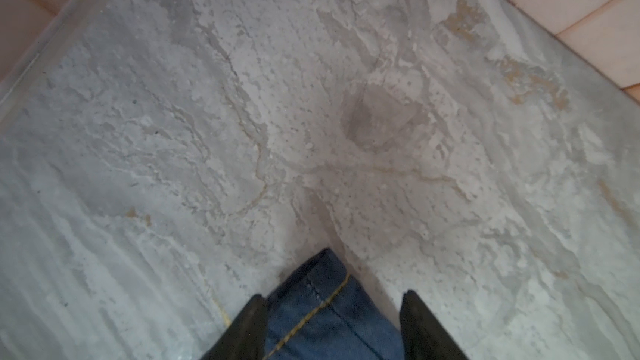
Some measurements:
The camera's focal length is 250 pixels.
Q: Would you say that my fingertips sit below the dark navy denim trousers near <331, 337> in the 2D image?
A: no
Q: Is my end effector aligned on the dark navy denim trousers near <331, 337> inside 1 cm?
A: no
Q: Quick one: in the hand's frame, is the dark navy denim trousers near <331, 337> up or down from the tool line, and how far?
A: 2.6 cm down
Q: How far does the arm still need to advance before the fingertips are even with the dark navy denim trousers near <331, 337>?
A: 0.5 cm
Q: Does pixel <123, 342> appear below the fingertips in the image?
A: yes
